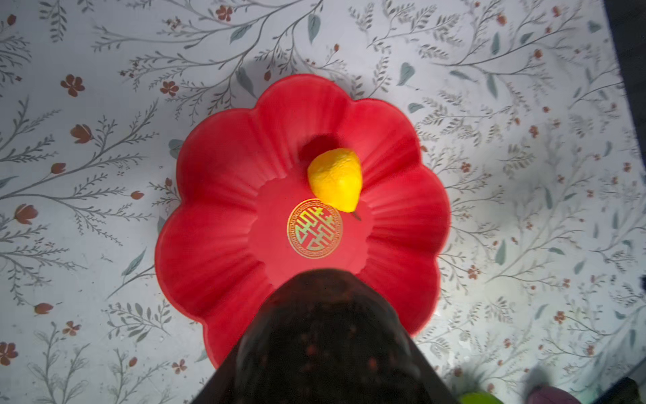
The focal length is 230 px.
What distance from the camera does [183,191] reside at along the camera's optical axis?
0.171m

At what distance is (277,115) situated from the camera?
20.1cm

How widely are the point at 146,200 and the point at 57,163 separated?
2.83 inches

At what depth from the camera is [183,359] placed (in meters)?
0.212

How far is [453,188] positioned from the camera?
0.942 feet

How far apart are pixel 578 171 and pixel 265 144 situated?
1.484 ft

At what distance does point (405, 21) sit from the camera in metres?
0.275

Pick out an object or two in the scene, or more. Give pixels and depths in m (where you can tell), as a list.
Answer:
- dark avocado (324,342)
- yellow pear (335,178): 0.197 m

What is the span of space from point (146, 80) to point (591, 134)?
59.0cm

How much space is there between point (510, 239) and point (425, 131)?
18.3 cm

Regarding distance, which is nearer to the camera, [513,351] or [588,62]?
[513,351]

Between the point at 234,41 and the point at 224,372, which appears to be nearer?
the point at 224,372

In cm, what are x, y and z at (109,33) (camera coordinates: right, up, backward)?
(-19.2, 14.1, -20.3)

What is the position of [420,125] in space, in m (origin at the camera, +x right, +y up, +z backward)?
(0.118, 0.088, -0.278)

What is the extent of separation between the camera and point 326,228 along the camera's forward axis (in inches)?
9.65

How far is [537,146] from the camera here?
1.053 feet

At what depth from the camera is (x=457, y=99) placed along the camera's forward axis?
0.954ft

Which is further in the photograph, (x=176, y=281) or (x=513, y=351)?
(x=513, y=351)
